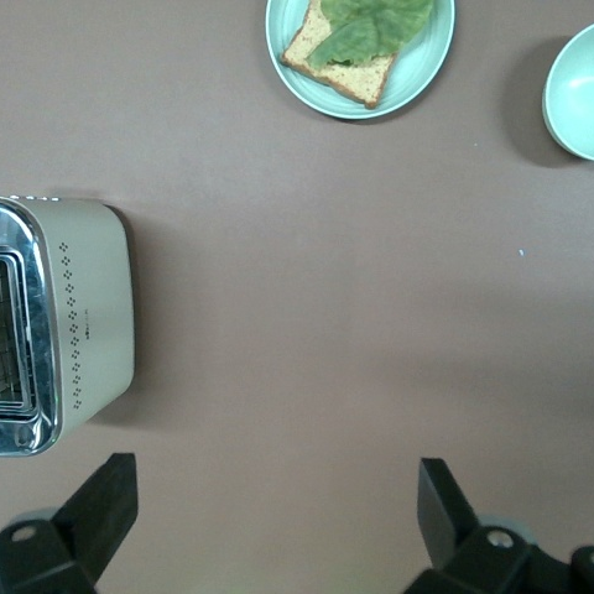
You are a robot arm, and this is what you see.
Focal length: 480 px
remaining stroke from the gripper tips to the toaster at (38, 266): 268 millimetres
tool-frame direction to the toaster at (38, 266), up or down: up
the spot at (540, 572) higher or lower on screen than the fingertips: lower
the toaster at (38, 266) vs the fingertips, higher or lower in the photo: higher
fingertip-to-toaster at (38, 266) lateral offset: 231 millimetres to the left
